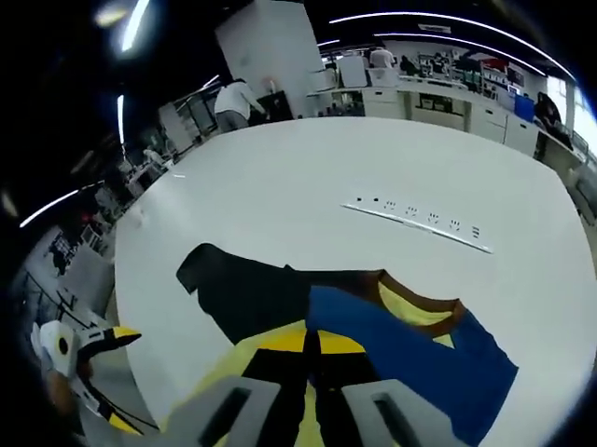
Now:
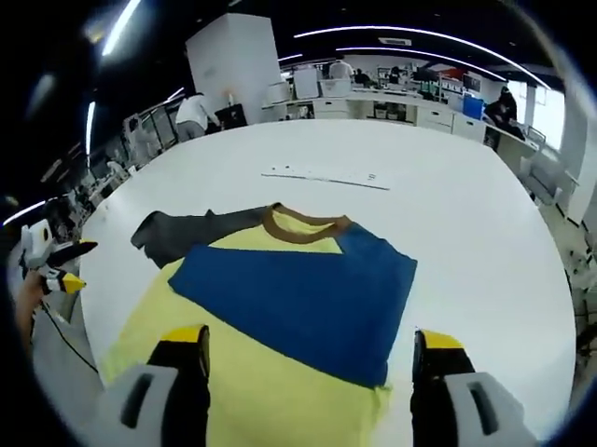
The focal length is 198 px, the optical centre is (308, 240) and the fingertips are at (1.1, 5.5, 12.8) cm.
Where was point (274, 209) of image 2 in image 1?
[380, 280]
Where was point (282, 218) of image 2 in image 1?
[390, 296]
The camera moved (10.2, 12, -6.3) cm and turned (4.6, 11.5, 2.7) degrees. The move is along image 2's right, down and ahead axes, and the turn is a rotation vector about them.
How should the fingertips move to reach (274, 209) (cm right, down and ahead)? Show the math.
In image 1: (380, 280)
Lens distortion: small
With the camera's turn undone = (380, 280) rotated by (-4.6, -11.5, -2.7) degrees = (340, 292)
Shift in y = 292 - 209 = 83 px
Pixels from centre = 292 - 240 = 52 px
Depth = (focal length · move down - pixels from centre · move ahead) / shift = (198 · 12 - 52 · (-6.3)) / 83 = (2376 - (-327.6)) / 83 = 2703.6 / 83 = 32.6 cm
Right of the camera ≈ -5.6 cm
Down from the camera ≈ -5.3 cm
From the fingertips = (right, down, depth) - fingertips = (-5.6, -5.3, 32.6) - (1.1, 5.5, 12.8) = (-6.7, -10.8, 19.8) cm
Between the fingers? no
